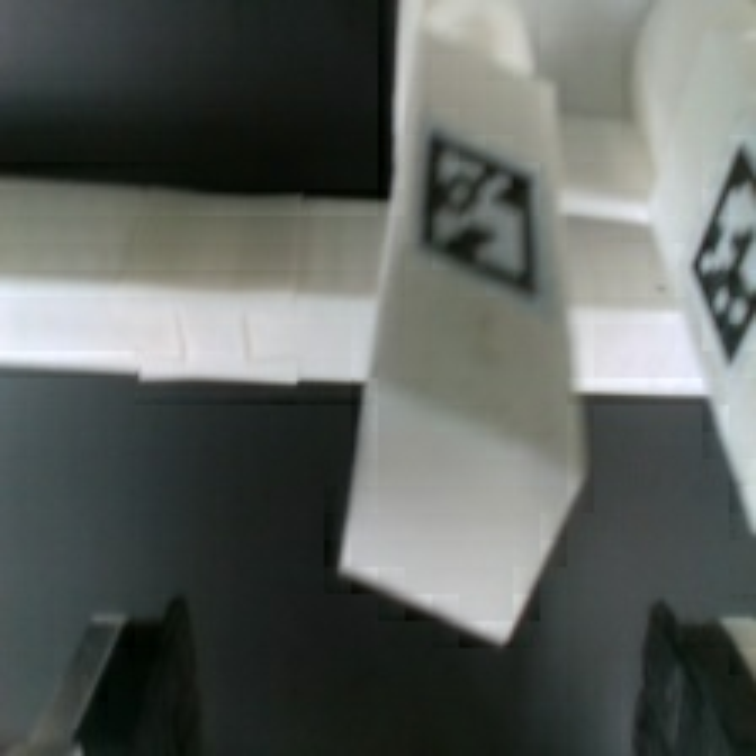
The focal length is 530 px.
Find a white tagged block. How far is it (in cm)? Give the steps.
Location: (467, 470)
Opposite edges: (381, 328), (568, 354)
Apparent size = √((568 - 381)² + (354 - 328)²) = 189 px
True size ≈ 2.9 cm
Distance = focal length · true size / apparent size = 530 · 2.9 / 189 = 8.1 cm
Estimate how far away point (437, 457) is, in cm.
7.7
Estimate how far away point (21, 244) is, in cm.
16.2
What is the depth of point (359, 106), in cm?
16.6
